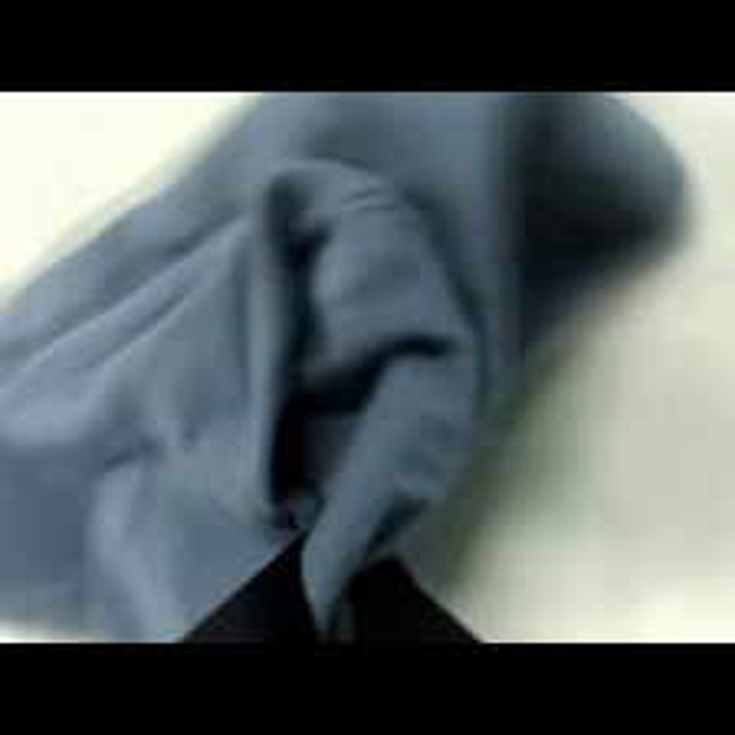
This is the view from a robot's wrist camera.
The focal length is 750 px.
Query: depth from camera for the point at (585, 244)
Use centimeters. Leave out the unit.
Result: 14.6
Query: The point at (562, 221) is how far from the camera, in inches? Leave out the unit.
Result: 5.8
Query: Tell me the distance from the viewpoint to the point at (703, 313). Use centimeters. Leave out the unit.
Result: 13.6
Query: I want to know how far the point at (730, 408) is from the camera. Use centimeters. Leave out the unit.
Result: 13.5
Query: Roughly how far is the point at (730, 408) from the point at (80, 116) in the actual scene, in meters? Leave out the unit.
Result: 0.209
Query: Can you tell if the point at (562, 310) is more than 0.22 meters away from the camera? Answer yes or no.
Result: no
